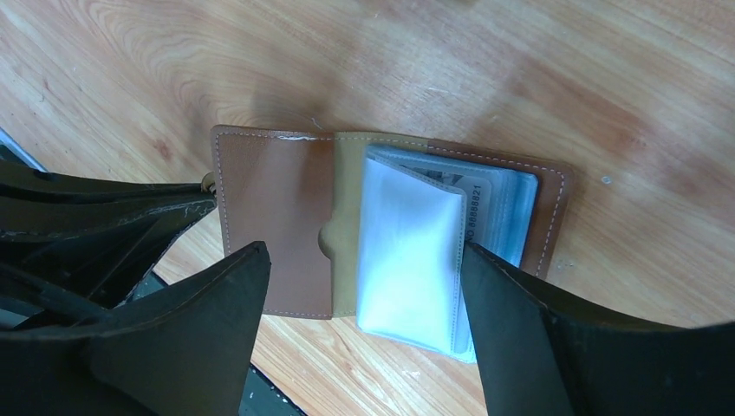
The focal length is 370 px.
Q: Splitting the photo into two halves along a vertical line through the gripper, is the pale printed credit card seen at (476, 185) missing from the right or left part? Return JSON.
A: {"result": "left"}
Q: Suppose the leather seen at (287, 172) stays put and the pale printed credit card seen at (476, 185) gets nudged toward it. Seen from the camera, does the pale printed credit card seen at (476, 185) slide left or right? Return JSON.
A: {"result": "left"}
